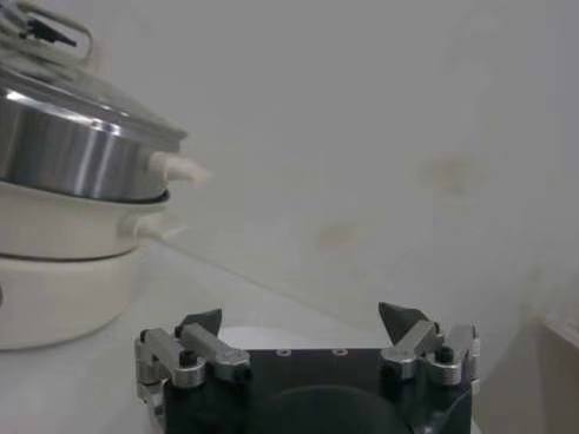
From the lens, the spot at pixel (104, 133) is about twelve inches away.
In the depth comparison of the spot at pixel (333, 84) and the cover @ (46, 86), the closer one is the cover @ (46, 86).
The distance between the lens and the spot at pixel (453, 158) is twenty-six inches.
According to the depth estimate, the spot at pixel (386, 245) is twenty-eight inches from the camera.
